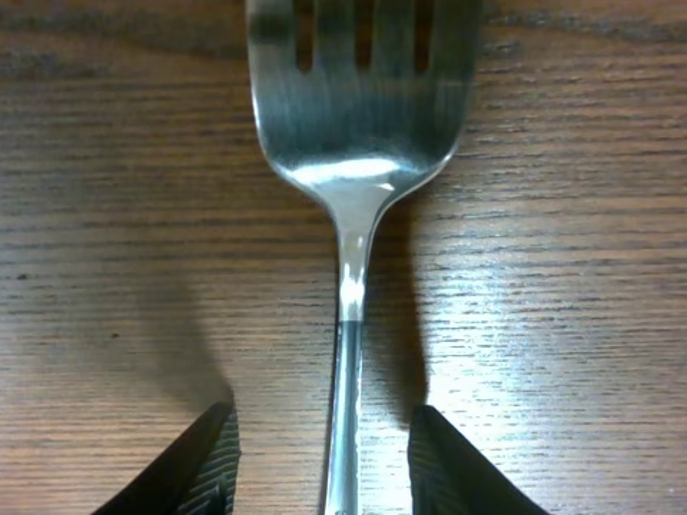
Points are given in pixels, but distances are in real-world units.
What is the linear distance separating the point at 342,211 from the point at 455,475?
4.0cm

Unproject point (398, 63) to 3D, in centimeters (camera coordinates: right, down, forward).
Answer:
(0.7, -2.4, 5.8)

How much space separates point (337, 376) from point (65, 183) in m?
0.06

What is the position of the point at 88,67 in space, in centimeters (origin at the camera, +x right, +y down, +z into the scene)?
(-3.7, -2.7, 6.4)

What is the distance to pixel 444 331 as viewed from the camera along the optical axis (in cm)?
8.9

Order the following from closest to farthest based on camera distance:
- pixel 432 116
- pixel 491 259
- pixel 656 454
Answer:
1. pixel 432 116
2. pixel 491 259
3. pixel 656 454

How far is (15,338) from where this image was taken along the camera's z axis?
8.6 centimetres

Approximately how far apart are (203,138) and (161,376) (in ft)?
0.17

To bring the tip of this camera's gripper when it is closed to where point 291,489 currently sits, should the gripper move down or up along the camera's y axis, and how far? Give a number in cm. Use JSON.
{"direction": "down", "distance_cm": 2.1}

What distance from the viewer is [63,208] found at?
0.07 meters

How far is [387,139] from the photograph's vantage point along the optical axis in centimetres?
6.1

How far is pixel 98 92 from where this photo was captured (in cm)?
6.6

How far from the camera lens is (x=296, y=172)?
6.2 centimetres

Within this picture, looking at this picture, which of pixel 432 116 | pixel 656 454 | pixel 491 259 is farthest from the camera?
pixel 656 454

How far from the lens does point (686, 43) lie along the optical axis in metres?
0.07

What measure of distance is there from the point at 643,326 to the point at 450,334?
36 millimetres

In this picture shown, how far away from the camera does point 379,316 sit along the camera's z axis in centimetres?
8.7

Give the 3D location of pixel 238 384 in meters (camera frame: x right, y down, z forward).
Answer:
(-0.022, 0.026, 0.094)

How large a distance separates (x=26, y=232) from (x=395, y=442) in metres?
0.08

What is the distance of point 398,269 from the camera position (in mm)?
82

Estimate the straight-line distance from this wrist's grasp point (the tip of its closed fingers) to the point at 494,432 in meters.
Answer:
0.04

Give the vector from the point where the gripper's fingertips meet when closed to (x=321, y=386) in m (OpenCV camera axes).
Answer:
(0.001, -0.008, 0.000)

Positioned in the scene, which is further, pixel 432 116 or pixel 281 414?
pixel 281 414

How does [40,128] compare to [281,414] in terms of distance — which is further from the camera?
[281,414]

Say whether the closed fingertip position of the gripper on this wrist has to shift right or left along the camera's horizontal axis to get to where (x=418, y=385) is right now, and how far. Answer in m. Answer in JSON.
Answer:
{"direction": "right", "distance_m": 0.021}

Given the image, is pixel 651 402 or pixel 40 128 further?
pixel 651 402

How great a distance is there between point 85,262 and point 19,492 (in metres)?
0.07
